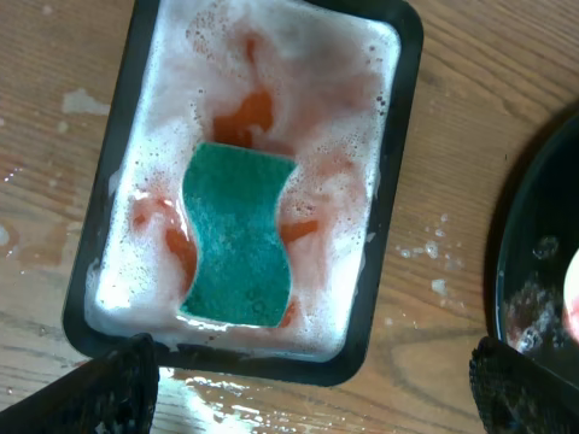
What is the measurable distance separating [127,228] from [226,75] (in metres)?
0.12

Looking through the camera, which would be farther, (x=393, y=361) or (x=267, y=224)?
(x=393, y=361)

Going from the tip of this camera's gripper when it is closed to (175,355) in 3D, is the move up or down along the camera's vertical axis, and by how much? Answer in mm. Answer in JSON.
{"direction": "down", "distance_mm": 55}

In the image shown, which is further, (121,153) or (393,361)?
(393,361)

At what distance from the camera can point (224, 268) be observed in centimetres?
25.2

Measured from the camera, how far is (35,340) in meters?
0.26

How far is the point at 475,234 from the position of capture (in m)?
0.31

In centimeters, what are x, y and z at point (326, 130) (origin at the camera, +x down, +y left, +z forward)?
(-6.3, -2.7, 28.7)

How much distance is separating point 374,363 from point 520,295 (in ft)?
0.44

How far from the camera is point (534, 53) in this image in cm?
32.6

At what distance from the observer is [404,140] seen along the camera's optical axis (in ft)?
0.91

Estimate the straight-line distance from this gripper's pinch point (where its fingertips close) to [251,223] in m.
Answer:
0.17

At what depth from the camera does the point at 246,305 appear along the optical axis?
254 millimetres

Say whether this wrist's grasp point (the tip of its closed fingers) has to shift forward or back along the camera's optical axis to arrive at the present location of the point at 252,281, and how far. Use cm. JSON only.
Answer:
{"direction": "forward", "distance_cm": 15.9}

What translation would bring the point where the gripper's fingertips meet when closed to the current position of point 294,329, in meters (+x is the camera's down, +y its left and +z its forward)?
(0.046, 0.001, 0.184)

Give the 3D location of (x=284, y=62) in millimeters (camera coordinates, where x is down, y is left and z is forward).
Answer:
(-112, 4, 283)

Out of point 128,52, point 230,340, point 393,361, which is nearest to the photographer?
point 128,52

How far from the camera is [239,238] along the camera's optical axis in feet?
0.83

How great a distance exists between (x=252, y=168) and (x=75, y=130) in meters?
0.12

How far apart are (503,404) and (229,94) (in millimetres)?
249

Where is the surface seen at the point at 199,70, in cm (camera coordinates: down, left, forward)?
(-10.1, 6.1, 27.3)

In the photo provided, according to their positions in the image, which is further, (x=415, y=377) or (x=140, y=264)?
(x=415, y=377)

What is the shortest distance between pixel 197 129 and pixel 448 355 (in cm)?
26.0

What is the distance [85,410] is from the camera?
6.9 centimetres

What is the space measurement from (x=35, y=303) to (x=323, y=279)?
192mm

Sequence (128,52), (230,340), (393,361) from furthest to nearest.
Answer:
(393,361), (230,340), (128,52)

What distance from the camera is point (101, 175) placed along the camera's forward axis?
0.24 m
